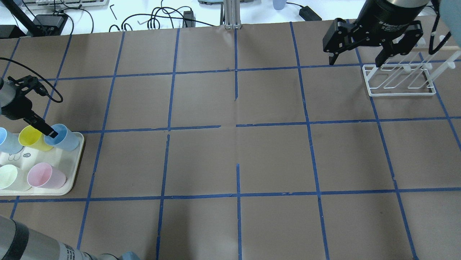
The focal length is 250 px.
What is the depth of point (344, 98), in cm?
90.5
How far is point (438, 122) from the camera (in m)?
0.85
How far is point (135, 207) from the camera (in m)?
0.79
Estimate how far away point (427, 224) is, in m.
0.73
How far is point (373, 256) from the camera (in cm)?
69.9
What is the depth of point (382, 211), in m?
0.75
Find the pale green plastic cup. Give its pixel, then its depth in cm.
(12, 177), 79.6 cm
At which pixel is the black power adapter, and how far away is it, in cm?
(305, 13), 116.8 cm
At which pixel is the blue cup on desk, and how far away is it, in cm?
(278, 4), 118.4 cm
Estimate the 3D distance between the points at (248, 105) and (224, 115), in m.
0.09
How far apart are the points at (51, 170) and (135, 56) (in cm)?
52.3
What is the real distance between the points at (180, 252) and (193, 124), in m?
0.41
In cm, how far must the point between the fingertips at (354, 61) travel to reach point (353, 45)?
7.7
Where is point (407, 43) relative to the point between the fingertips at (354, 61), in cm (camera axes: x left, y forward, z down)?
-5.4, -7.6, -1.0
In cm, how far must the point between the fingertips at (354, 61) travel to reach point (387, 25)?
14.2
